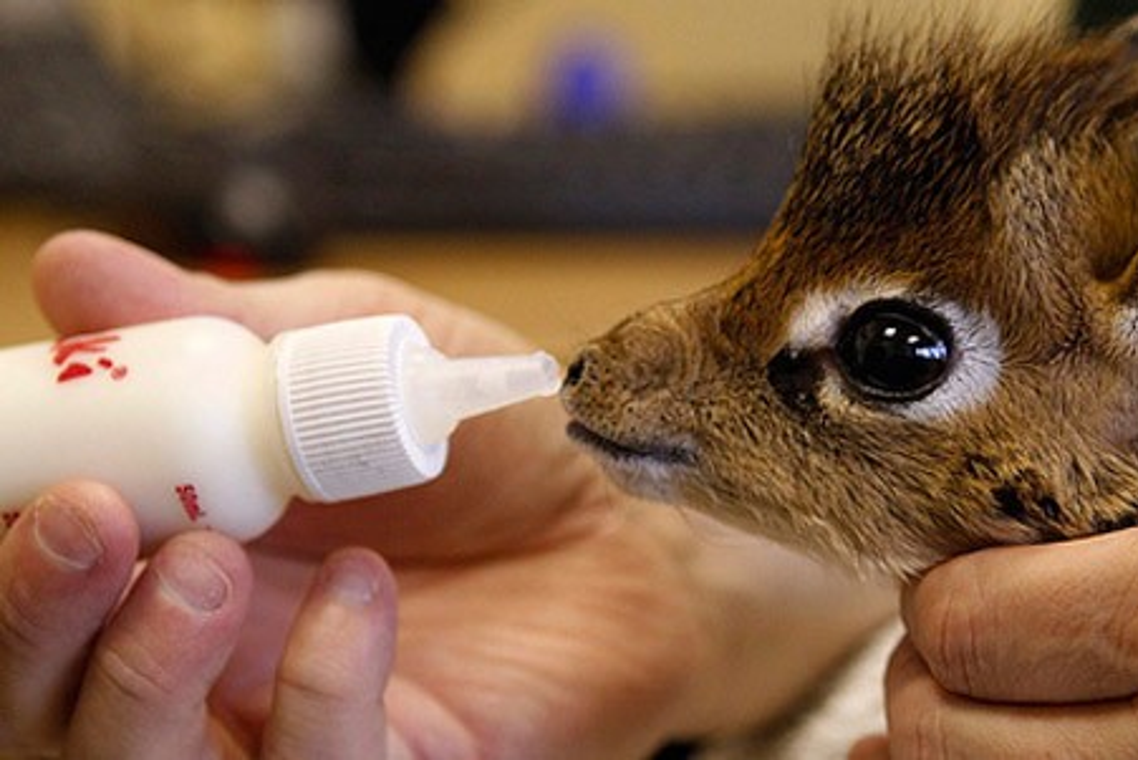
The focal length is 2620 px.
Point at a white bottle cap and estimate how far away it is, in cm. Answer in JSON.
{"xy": [384, 402], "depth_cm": 41.1}
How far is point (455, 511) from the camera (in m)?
0.520
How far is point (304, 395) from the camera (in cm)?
41.0
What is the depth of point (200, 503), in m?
0.416
